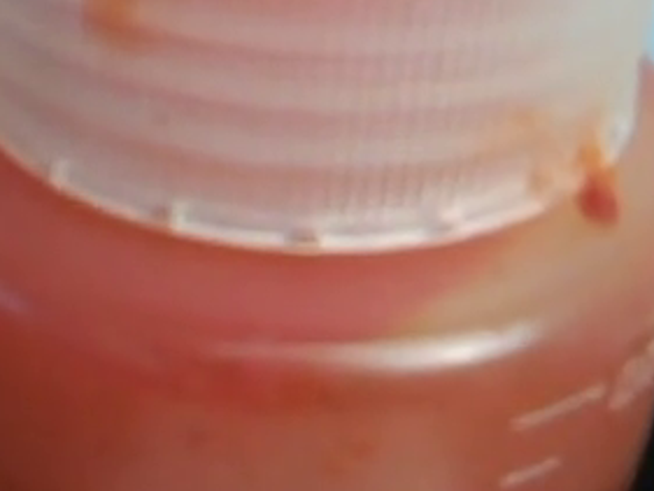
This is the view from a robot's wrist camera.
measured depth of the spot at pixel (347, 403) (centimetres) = 7.2
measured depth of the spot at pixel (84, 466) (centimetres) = 7.6
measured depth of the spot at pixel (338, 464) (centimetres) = 7.3
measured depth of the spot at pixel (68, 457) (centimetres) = 7.6
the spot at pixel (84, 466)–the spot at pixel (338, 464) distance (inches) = 0.7
